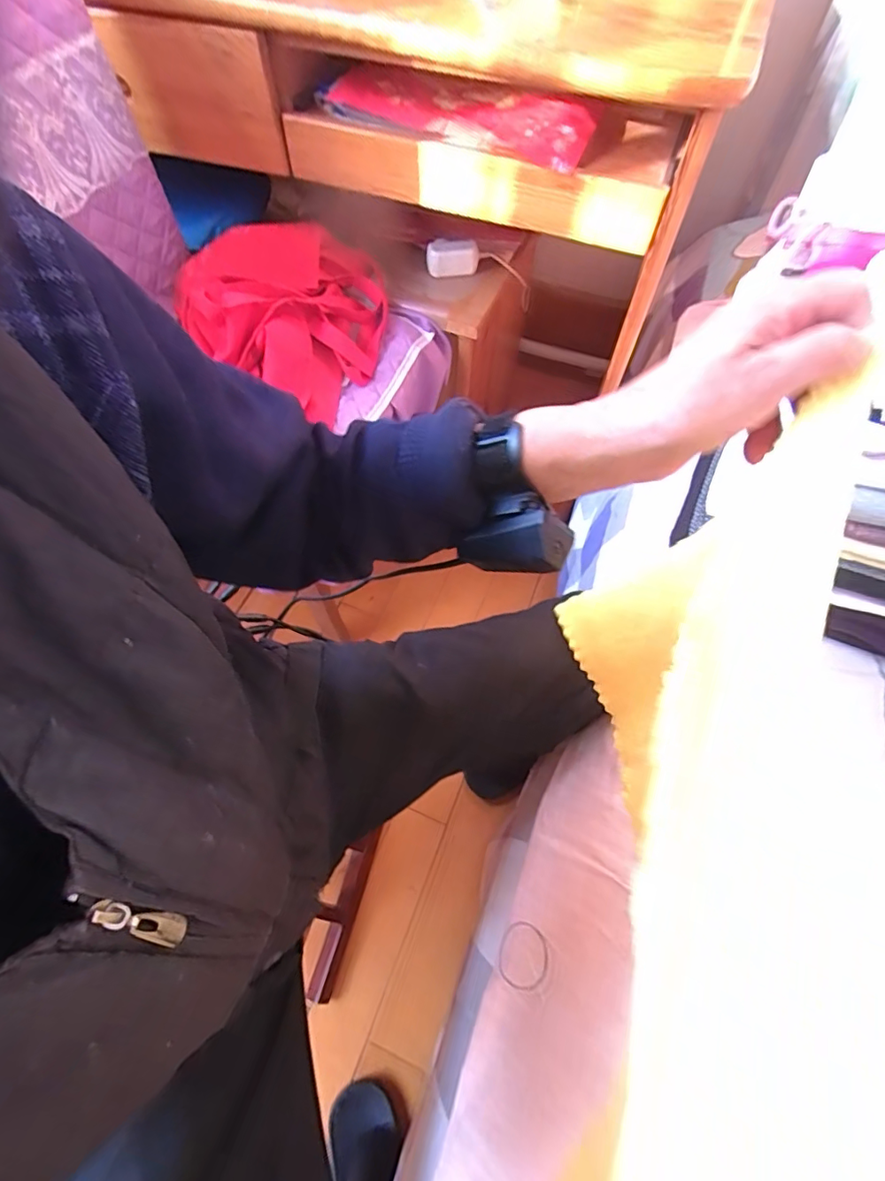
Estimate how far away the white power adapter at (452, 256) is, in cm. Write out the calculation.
Edges: (425, 258), (479, 258)
True size ≈ 8.5 cm
Size in the image = 479 - 425 = 54 px
Focal length ≈ 510 px
Depth = focal length * true size / size in the image = 510 * 8.5 / 54 = 80.3 cm
